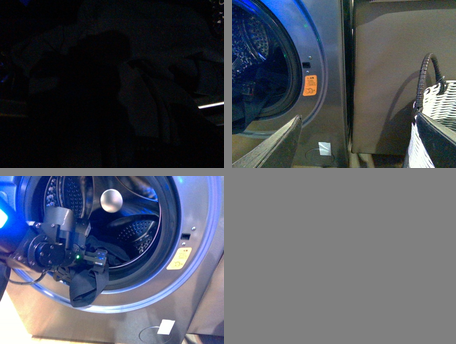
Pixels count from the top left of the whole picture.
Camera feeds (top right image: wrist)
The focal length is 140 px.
Query: The white woven basket near (438,109): nearer than 83 cm to the end effector's fingertips? Answer yes or no.
Result: yes
Query: What's the along-axis gap between the gripper tips and the washing machine near (331,70)?
Result: About 22.5 cm along the axis.
Query: For alignment with the washing machine near (331,70), is a left correction of the hand required? Answer yes or no.
Result: yes
